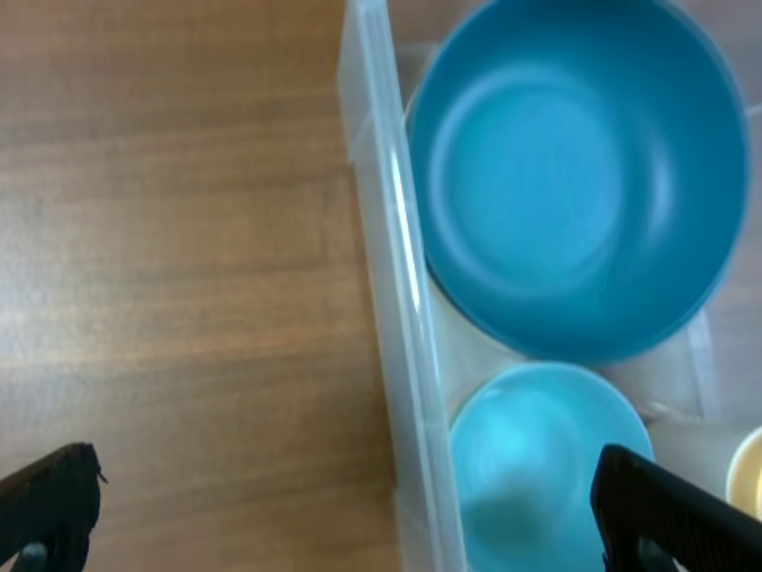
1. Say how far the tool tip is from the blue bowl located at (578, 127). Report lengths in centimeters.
29.7
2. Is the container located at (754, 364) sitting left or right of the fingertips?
right
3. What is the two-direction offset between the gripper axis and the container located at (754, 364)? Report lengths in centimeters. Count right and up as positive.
29.3, -13.9
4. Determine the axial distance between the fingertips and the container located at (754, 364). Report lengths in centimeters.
23.5
